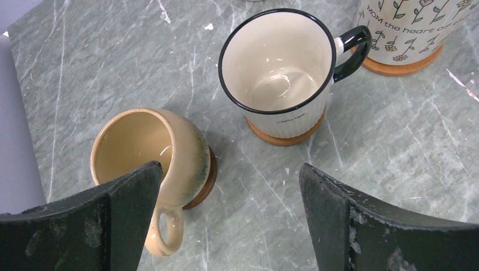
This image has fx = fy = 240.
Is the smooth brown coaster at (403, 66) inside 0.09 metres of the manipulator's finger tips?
No
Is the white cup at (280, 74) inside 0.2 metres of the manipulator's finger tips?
Yes
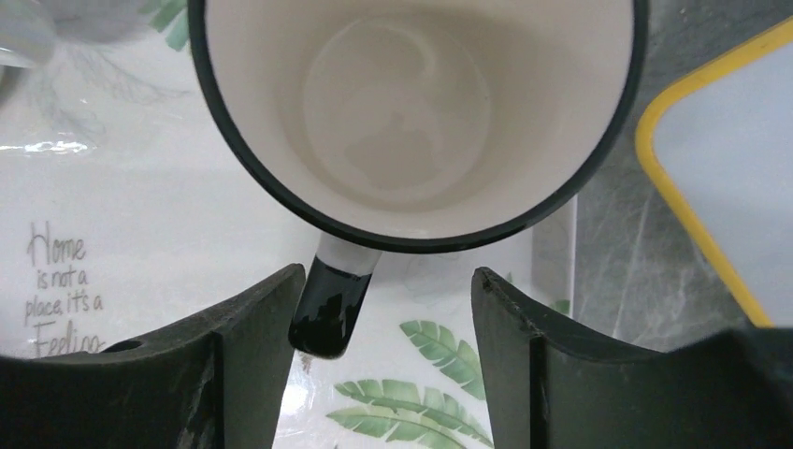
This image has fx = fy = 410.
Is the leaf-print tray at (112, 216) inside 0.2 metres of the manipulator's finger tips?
Yes
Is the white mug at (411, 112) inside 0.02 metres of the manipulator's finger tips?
No
